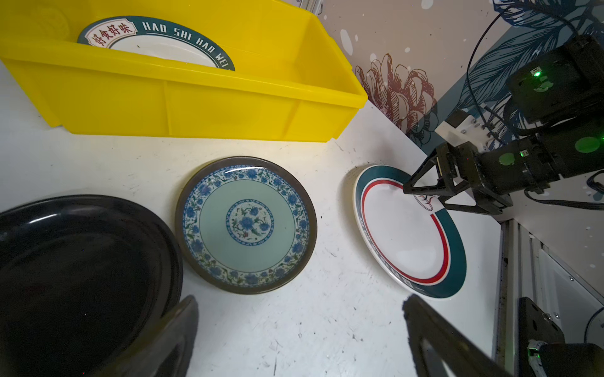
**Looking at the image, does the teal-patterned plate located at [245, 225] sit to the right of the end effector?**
No.

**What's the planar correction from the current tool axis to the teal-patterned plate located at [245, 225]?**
In the end effector's frame, pointing the fingers straight at the teal-patterned plate located at [245, 225] calls for a shift of 2.3 inches to the left and 2.3 inches down.

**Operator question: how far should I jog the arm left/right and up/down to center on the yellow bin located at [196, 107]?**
4.4 inches to the left and 2.1 inches up, then it's aligned.

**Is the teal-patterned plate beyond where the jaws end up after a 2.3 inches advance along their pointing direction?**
Yes.

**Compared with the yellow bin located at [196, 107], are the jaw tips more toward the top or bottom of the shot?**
The jaw tips are nearer the bottom of the shot than the yellow bin located at [196, 107].

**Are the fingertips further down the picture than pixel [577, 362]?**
No.

